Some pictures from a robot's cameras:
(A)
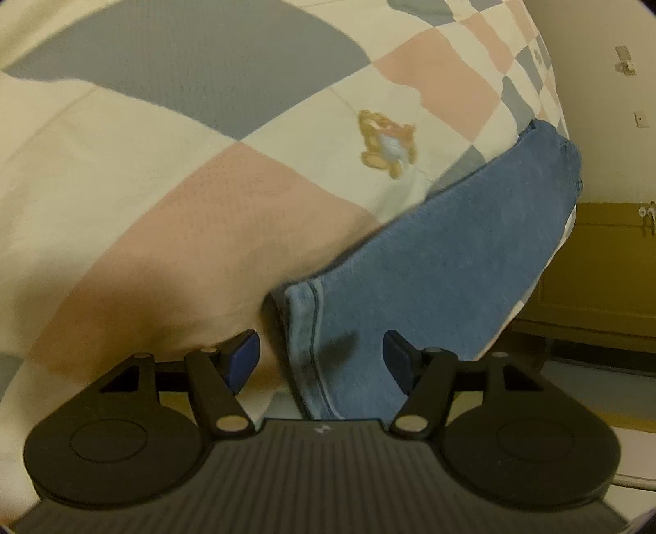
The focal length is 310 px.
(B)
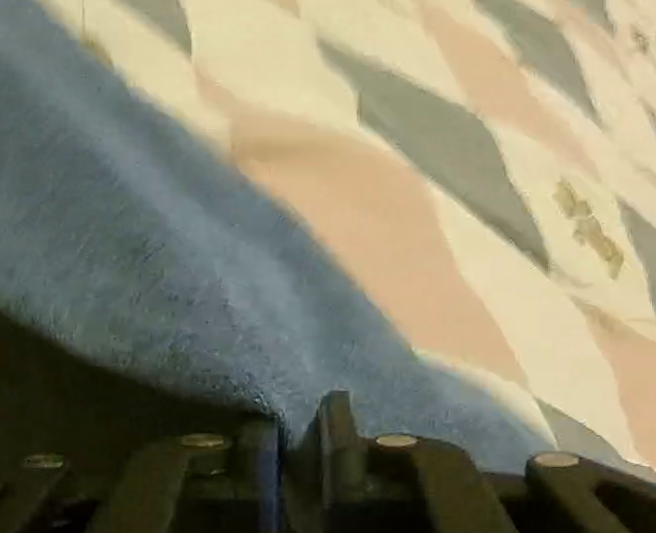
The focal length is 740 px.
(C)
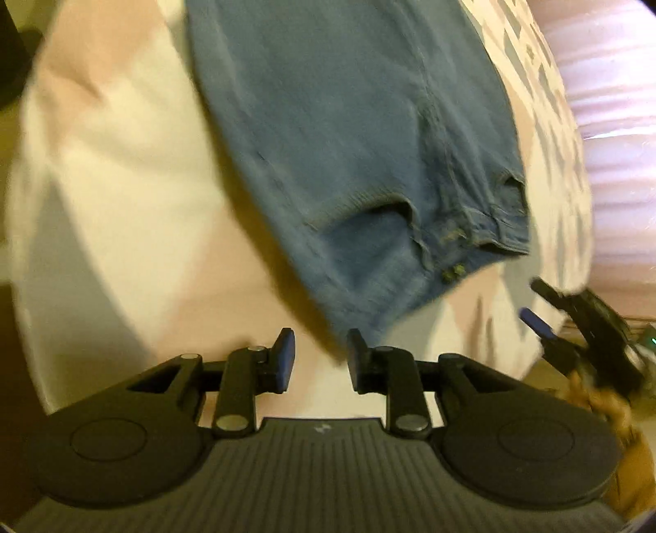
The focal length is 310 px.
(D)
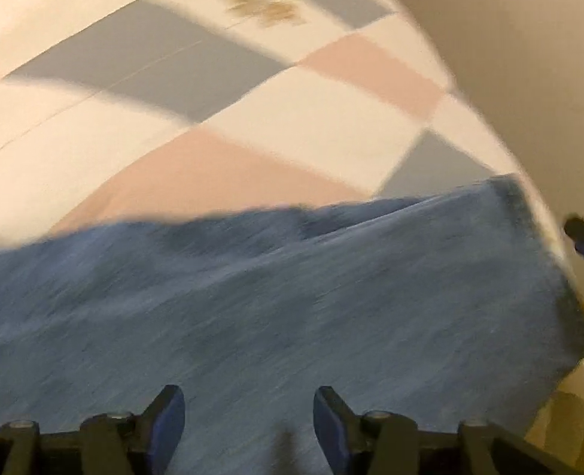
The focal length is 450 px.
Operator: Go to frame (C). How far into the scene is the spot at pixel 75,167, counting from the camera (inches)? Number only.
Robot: 5.9
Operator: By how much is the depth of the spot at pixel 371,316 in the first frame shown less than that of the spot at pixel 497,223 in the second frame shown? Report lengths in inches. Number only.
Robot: 10.2
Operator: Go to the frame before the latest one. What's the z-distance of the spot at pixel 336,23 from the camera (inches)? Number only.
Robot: 9.0
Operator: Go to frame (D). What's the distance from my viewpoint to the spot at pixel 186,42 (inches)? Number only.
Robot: 12.5
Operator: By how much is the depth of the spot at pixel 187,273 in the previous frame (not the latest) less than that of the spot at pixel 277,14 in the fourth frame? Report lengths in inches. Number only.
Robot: 7.9
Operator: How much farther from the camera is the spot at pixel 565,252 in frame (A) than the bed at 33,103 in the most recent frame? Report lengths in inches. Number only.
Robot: 46.3
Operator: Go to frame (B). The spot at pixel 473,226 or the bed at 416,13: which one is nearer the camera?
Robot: spot at pixel 473,226
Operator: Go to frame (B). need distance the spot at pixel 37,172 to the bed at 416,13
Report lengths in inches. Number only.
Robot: 16.5
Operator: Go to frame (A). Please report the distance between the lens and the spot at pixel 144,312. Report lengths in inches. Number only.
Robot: 4.3
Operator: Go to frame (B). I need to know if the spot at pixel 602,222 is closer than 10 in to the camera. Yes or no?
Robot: no
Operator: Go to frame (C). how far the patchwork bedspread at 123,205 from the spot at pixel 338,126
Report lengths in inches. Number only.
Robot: 6.8
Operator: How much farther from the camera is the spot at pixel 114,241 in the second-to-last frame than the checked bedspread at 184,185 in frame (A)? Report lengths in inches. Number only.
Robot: 2.1
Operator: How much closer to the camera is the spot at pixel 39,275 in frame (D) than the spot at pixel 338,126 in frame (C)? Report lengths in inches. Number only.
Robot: 2.5
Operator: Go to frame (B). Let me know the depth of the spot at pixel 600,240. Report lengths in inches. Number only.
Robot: 20.2
